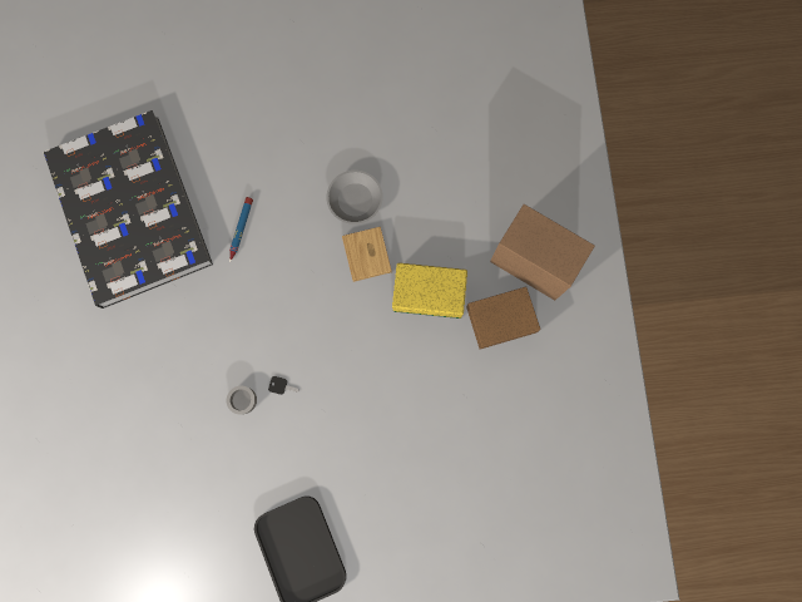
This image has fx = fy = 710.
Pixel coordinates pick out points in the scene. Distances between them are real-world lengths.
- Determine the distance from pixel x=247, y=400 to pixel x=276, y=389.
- 0.04 m
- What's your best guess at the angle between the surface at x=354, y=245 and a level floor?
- 0 deg
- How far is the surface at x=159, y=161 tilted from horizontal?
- 0 deg
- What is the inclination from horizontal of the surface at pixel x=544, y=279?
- 89 deg
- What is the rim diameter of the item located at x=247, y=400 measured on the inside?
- 0.03 m
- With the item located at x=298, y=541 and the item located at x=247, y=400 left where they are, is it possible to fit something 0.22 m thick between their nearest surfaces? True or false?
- false
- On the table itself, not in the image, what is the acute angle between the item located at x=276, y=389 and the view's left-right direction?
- 15 deg
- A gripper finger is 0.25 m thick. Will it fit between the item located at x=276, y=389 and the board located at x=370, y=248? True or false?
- false
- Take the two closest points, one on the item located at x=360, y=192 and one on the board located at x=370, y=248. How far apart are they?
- 0.01 m
